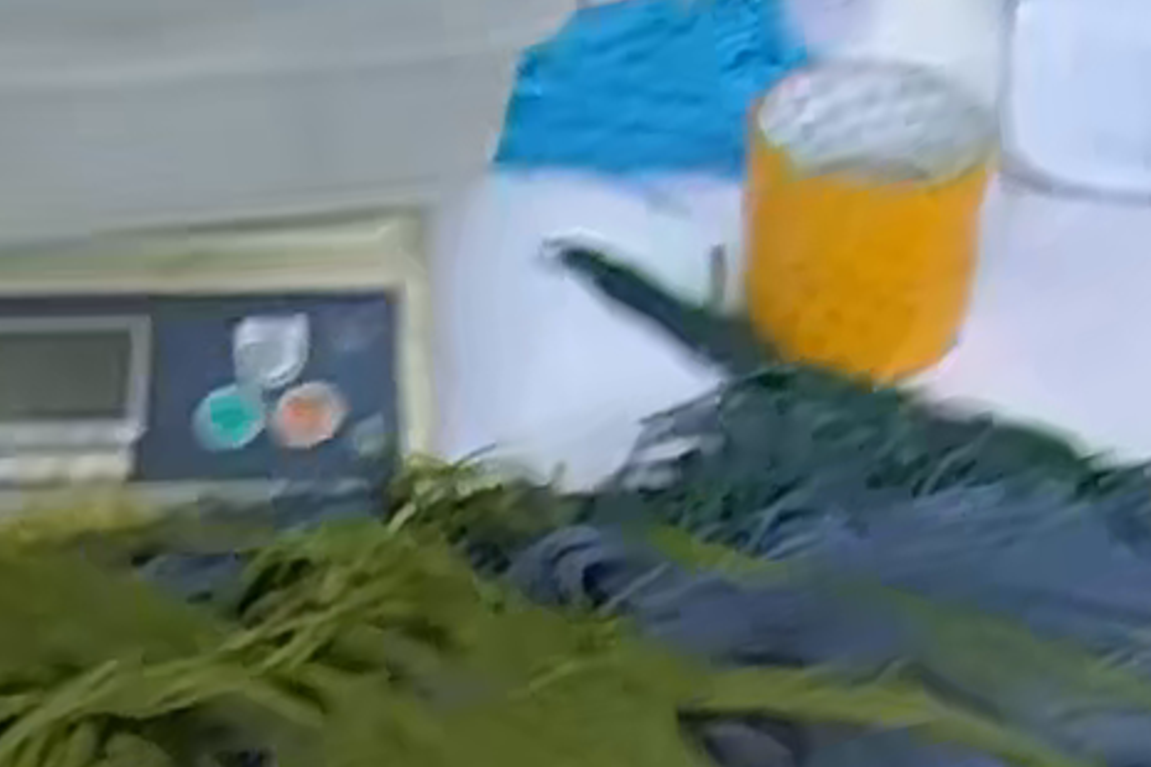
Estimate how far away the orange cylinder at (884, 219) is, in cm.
63.8
